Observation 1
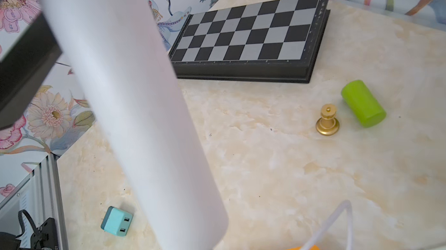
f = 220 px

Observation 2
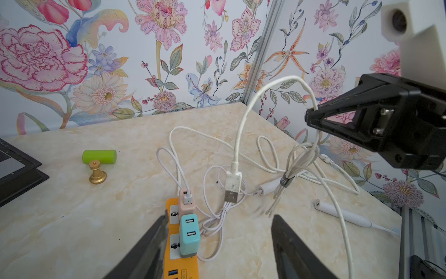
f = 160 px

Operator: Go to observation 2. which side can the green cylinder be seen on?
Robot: Left
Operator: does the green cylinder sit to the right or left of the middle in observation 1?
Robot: Right
